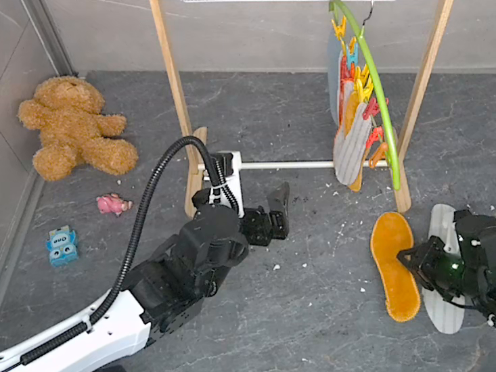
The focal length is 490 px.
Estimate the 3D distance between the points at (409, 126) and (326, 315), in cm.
37.2
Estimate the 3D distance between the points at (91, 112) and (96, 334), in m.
0.68
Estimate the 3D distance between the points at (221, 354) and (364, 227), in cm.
34.8
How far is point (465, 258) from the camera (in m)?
0.72
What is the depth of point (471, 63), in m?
1.25
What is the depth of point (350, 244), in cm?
94.8
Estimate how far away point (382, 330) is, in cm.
84.7
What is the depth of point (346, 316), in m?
0.86
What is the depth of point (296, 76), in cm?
123.4
